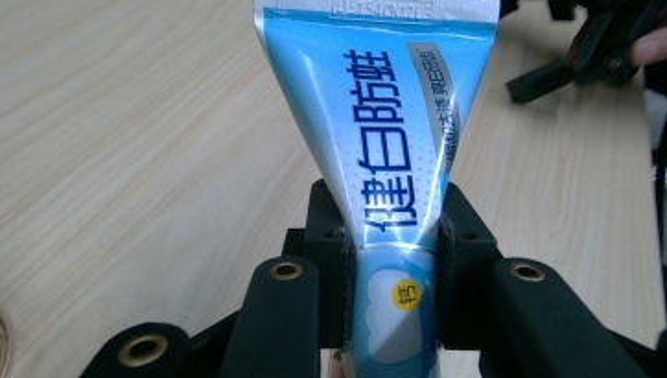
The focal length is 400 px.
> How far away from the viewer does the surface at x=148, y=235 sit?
19.4 cm
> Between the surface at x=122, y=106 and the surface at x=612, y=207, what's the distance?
31.8 cm
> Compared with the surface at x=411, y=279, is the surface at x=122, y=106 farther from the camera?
Yes
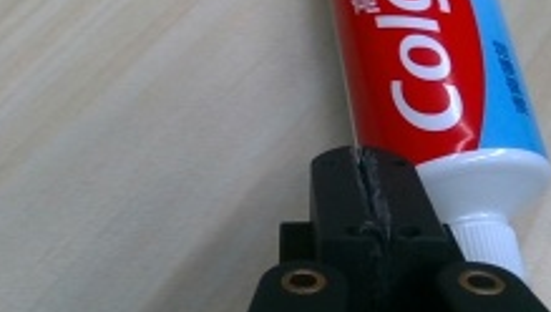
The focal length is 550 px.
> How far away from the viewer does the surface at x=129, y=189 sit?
13.1 cm
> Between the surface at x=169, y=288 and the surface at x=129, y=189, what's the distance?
2.5 cm
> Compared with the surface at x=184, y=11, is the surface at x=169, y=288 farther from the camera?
No
